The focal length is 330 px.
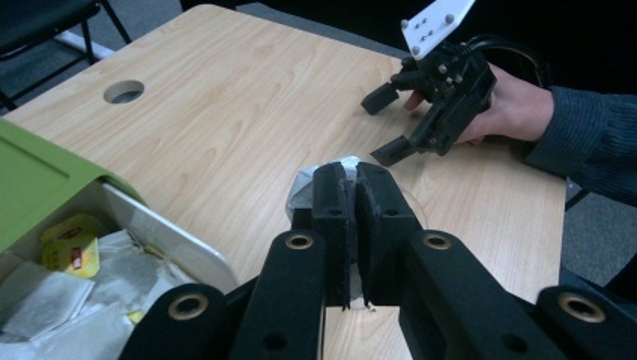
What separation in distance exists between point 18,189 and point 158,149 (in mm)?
193

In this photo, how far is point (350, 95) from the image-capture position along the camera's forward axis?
417 mm

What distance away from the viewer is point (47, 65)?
1.426 metres

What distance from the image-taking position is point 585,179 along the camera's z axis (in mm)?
322

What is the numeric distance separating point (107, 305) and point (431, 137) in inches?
10.93

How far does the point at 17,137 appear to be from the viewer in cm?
18.6

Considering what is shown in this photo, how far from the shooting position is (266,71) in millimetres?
447

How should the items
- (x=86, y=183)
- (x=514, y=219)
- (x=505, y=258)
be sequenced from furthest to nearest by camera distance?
(x=514, y=219), (x=505, y=258), (x=86, y=183)

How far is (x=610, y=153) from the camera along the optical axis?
11.65 inches

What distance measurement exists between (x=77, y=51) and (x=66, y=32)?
12.1 centimetres

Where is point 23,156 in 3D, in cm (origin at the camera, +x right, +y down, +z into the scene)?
(-16.5, -1.3, 18.1)

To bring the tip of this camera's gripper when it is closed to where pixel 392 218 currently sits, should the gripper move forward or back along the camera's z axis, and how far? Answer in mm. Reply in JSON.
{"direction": "back", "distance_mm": 35}

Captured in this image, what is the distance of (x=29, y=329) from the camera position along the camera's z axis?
183 millimetres

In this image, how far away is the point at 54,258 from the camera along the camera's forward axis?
0.673 feet

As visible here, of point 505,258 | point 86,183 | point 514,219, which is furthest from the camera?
point 514,219

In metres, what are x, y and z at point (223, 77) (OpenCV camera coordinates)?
(-0.127, -0.138, 0.438)

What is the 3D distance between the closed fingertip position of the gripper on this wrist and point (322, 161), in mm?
236

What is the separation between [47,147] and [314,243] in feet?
0.617

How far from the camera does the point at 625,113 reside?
292 mm

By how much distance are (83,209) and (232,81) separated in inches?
10.41

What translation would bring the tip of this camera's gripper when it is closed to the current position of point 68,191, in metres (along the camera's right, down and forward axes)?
(-0.137, -0.001, 0.051)

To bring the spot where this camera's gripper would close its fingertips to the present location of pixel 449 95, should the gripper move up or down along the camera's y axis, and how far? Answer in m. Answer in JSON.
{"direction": "up", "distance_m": 0.083}

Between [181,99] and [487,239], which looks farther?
[181,99]

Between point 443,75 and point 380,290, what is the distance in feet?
0.855

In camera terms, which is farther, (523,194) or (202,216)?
(523,194)

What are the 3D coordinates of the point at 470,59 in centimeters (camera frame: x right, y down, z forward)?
(13.3, -10.4, 28.0)

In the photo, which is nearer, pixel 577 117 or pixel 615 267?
pixel 577 117
